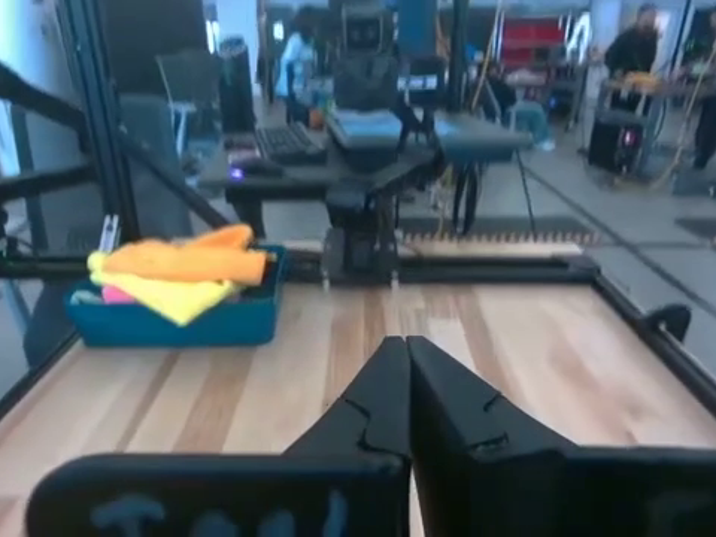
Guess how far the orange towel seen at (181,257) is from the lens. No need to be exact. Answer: Looks like 23 in.
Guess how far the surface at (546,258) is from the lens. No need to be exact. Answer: Looks like 32 in.
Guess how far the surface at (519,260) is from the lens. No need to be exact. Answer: Looks like 32 in.
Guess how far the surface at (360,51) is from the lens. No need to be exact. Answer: Looks like 22 in.
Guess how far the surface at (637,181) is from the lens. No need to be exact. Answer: Looks like 178 in.
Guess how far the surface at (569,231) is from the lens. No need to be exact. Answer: Looks like 133 in.
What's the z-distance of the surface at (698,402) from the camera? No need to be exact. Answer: Estimated at 20 in.
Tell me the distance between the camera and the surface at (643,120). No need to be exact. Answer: I'd say 178 in.
